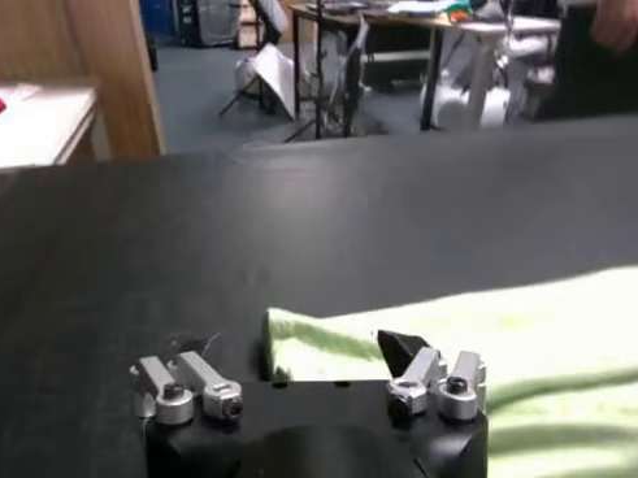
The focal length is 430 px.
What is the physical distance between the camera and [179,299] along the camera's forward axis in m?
0.33

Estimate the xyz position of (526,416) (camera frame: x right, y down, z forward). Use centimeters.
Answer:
(12.1, 10.4, 25.8)

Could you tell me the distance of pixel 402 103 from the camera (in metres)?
3.54

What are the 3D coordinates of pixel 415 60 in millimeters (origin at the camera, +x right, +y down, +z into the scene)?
(846, -1582, 3858)

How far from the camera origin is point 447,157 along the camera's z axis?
0.57 metres

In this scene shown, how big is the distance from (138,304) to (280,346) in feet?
0.41

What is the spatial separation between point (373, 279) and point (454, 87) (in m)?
2.89

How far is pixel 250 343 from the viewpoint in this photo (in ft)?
0.96

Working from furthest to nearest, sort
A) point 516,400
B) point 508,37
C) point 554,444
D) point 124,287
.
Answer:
point 508,37 → point 124,287 → point 516,400 → point 554,444

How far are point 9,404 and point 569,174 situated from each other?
59.4 cm

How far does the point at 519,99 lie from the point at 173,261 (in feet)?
10.67

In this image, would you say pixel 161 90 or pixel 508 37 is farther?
pixel 161 90

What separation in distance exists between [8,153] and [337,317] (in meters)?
0.58

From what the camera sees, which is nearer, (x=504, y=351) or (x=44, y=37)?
(x=504, y=351)

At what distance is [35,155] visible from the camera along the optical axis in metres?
0.59

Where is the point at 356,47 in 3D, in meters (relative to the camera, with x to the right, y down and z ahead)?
(0.177, -0.915, 2.059)

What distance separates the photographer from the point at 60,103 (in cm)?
80.8

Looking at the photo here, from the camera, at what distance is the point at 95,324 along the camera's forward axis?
0.30 metres

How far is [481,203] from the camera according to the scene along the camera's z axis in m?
0.47

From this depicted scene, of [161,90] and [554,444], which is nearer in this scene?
[554,444]

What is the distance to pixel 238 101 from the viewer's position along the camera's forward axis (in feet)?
11.96

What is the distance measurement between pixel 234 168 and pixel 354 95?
73.03 inches

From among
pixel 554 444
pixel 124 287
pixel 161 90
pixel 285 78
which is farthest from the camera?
pixel 161 90
